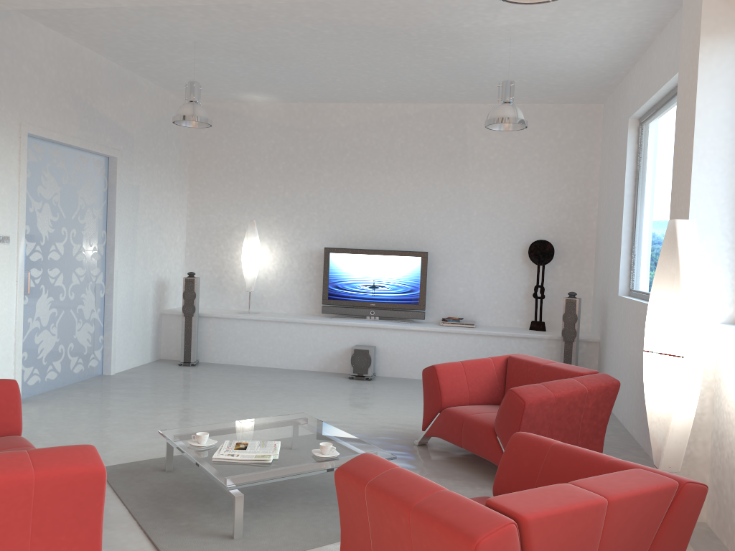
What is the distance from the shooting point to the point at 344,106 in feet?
27.9

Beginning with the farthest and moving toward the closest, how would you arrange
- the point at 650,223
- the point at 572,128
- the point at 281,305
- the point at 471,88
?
1. the point at 281,305
2. the point at 572,128
3. the point at 471,88
4. the point at 650,223

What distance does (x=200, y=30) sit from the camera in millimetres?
5860

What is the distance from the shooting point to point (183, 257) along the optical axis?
351 inches

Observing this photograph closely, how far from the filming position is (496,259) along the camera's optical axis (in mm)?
8206

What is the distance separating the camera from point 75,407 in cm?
578

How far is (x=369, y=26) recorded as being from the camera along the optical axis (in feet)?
18.2

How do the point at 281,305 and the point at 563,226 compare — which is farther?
the point at 281,305

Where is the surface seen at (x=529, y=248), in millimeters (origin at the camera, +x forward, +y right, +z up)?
(7967, 2026, 337)

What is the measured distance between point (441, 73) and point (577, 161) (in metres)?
2.26

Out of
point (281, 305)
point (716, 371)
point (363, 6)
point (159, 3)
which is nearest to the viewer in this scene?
point (716, 371)

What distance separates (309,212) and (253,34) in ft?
10.1

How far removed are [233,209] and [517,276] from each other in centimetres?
394

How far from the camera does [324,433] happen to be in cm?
430

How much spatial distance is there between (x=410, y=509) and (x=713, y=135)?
2948 mm

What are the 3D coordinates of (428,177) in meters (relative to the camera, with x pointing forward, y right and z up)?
(8.33, 0.79, 1.28)

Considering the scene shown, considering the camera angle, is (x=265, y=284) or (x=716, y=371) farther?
(x=265, y=284)

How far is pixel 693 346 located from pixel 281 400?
4082 mm

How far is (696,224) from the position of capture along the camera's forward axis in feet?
12.4

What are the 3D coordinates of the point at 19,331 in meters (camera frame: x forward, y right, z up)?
(5.77, -3.15, -0.50)

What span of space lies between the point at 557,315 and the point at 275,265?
3775 millimetres

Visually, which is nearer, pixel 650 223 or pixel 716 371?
pixel 716 371

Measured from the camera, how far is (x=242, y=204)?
28.8 feet
